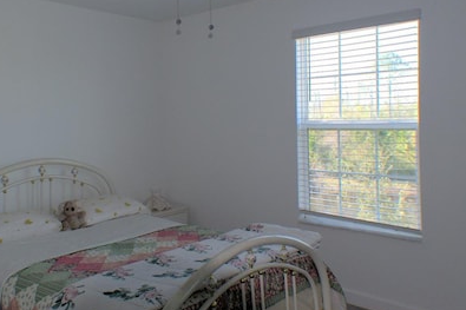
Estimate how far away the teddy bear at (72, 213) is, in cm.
336.9
